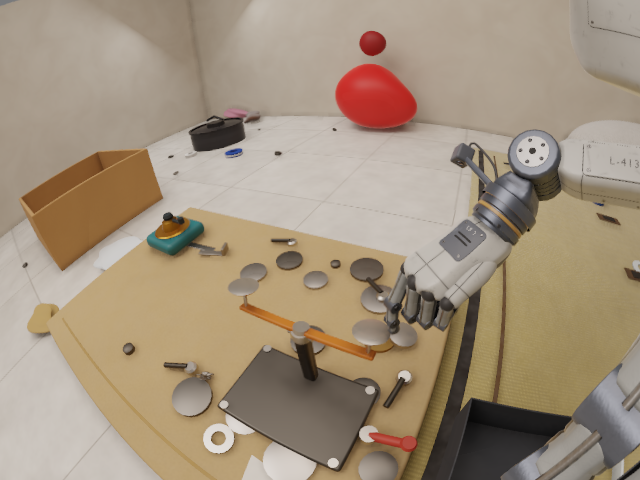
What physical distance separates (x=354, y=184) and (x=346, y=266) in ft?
2.000

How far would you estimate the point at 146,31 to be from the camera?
6.671 ft

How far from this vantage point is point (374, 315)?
598mm

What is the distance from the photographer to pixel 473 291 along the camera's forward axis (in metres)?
0.243

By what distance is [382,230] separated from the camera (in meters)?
0.952

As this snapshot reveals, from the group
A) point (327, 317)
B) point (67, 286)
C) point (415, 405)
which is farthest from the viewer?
point (67, 286)

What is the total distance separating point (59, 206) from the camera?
0.859m

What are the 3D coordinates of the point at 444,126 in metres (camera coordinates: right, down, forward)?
(0.970, -0.885, 2.034)

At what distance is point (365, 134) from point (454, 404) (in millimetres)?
1779

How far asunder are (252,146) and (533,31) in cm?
218.9

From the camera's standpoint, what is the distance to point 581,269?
2.177ft

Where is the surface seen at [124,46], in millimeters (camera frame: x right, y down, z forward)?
(-1839, -1820, 1905)

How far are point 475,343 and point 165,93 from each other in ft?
10.761

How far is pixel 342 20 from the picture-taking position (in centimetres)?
189.8

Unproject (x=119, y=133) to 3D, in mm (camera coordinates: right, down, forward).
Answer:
(-1891, -1005, 2197)

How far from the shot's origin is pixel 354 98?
1.781 metres

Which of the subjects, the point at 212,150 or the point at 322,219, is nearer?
the point at 322,219

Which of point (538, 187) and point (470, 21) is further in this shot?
point (470, 21)

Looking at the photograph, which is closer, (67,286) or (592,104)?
(67,286)

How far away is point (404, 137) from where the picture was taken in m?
1.802

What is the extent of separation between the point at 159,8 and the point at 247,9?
98.0cm

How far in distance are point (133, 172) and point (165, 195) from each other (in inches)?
9.76

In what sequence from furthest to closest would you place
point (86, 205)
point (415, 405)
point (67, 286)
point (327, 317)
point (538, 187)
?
point (86, 205), point (67, 286), point (327, 317), point (415, 405), point (538, 187)
